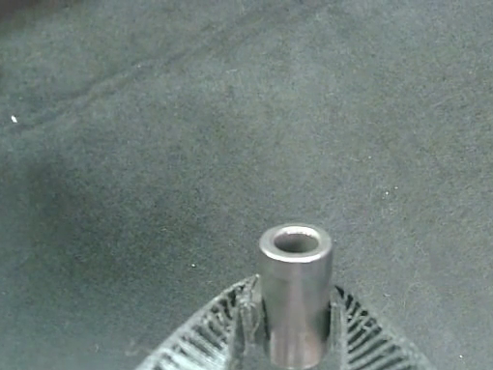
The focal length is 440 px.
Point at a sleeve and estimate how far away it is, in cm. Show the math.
Location: (296, 295)
Edge pixels: (295, 223), (295, 369)
Span in pixels = 369 - 223 = 146 px
Real span ≈ 4.3 cm
Distance from the camera = focal length · real span / span in pixels = 440 · 4.3 / 146 = 13.0 cm
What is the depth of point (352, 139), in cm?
23.0
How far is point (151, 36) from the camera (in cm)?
23.7
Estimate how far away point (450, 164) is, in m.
0.226
